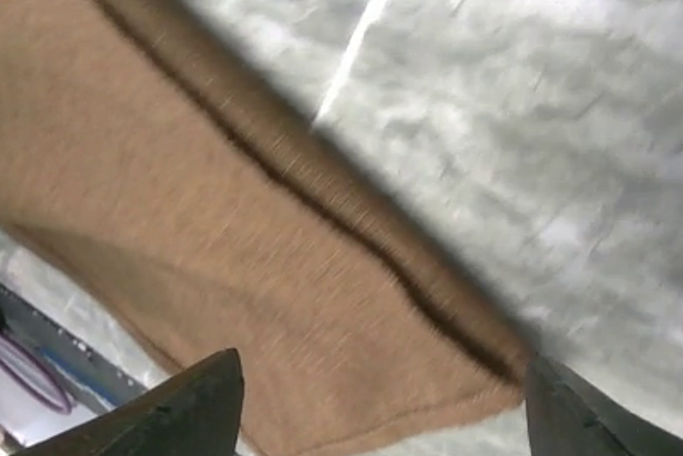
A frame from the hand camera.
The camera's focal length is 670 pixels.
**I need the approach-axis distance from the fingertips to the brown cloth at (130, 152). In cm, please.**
Approx. 11.5 centimetres.

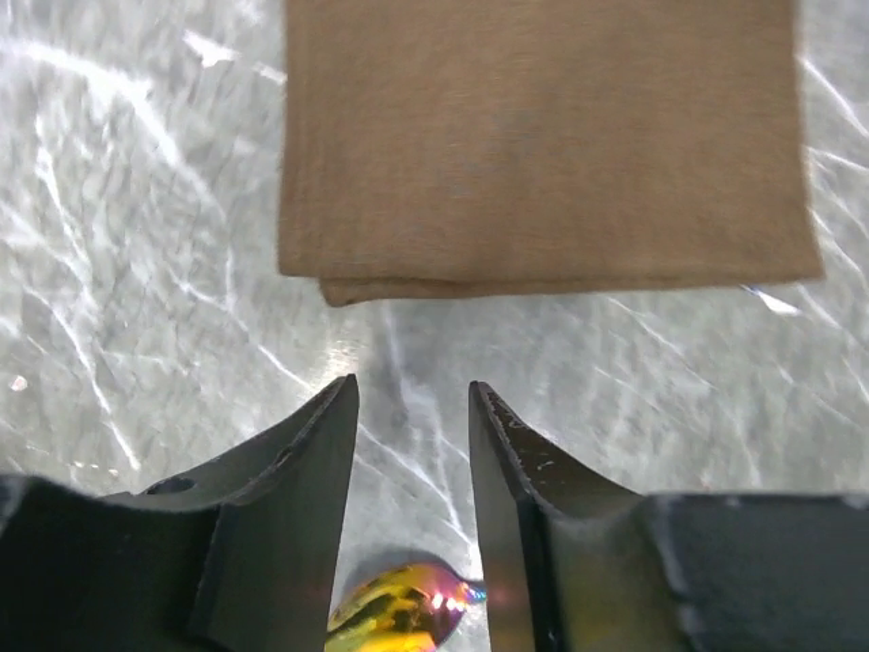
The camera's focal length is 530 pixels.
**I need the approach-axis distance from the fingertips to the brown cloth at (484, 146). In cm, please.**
Approx. 14.7 centimetres.

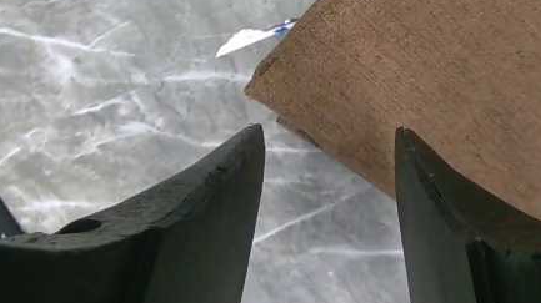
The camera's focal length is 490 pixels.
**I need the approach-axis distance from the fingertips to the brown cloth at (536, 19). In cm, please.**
Approx. 5.8 centimetres.

